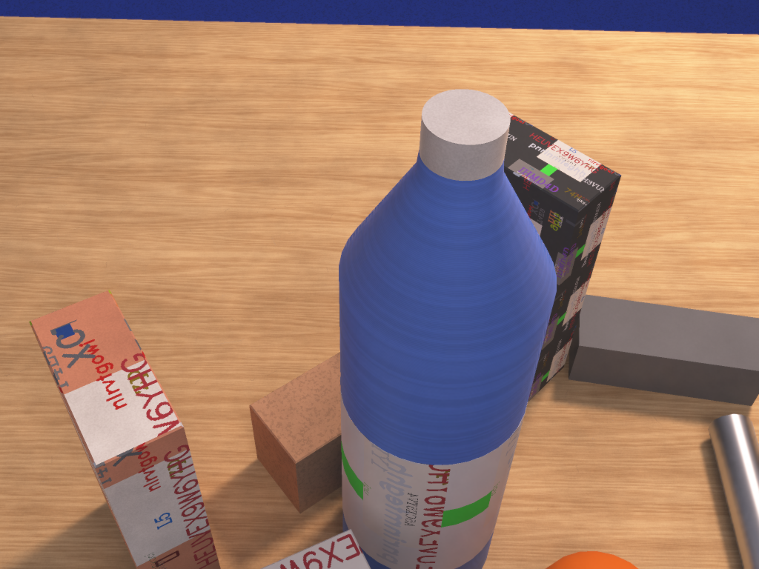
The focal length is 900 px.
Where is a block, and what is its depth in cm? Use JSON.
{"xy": [666, 350], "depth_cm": 58.5}
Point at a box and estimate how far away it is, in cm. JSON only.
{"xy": [128, 434], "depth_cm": 37.6}
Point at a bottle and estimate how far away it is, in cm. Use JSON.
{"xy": [439, 344], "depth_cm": 33.3}
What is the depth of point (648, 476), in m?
0.566
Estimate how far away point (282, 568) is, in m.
0.431
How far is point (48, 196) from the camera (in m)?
0.721
